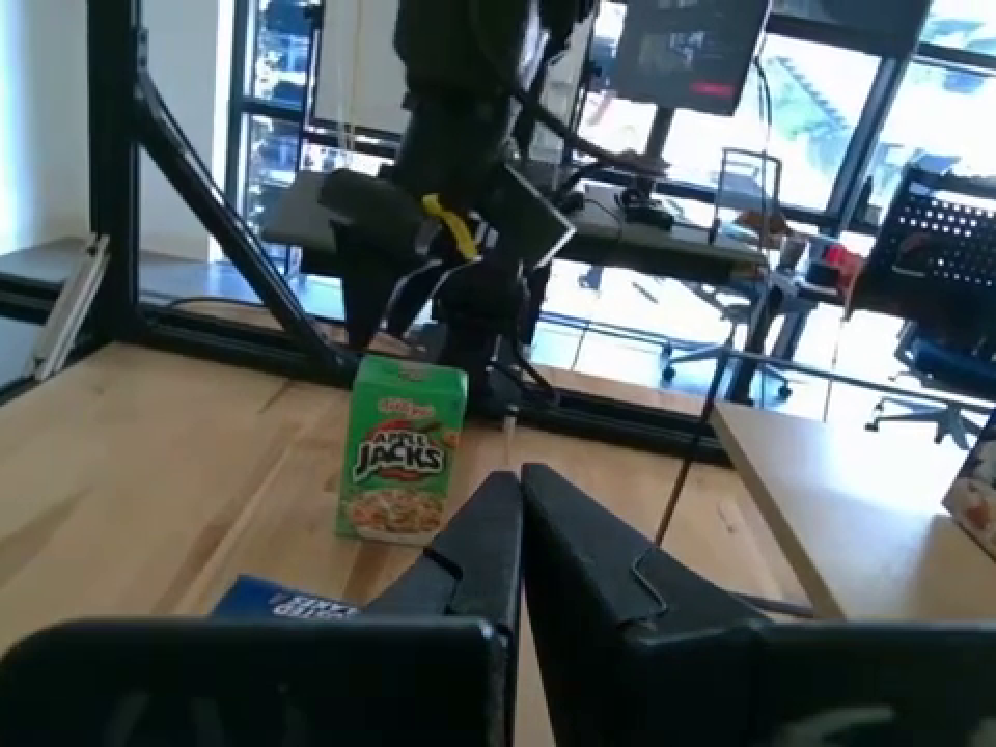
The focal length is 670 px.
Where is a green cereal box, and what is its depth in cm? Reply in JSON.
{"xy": [409, 395], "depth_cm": 43.4}
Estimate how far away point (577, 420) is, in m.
0.691
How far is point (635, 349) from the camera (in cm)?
347.9
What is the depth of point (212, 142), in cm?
343.3
